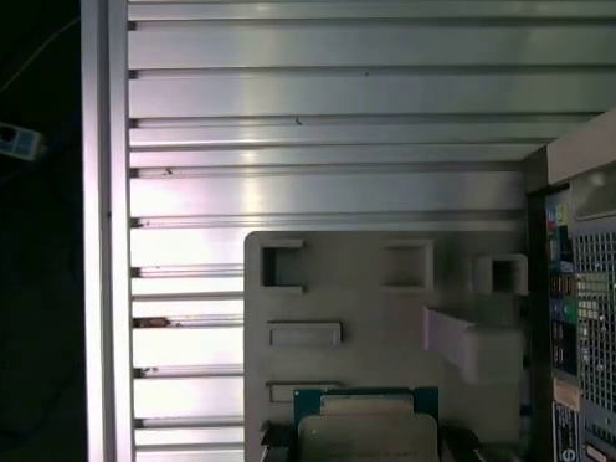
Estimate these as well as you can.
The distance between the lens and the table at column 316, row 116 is 40.2 centimeters.
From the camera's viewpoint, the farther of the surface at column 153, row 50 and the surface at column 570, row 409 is the surface at column 153, row 50.
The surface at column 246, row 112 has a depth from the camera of 40.2 centimeters.
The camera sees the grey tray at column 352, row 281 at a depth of 38.2 centimeters.
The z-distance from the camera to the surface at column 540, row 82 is 39.6 centimeters.
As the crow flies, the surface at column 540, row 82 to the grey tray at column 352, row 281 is 22.4 centimeters.
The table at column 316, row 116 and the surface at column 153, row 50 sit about 14.0 centimeters from each other.
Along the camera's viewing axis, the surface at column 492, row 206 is 38.9 centimeters out.
